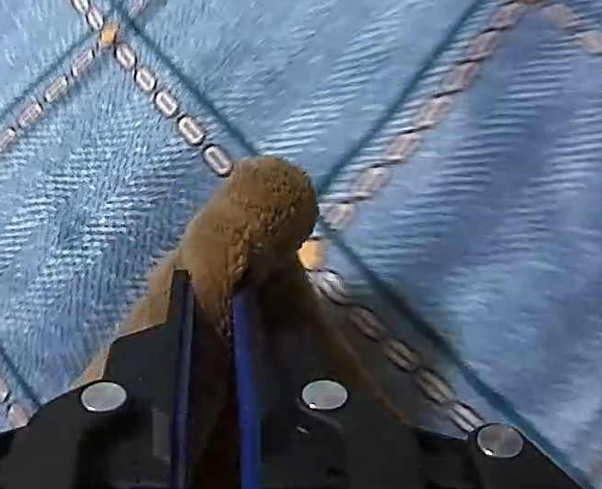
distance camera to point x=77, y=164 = 8.2 inches
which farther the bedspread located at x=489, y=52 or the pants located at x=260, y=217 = the bedspread
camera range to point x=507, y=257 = 6.8 inches
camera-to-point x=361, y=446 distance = 2.9 inches
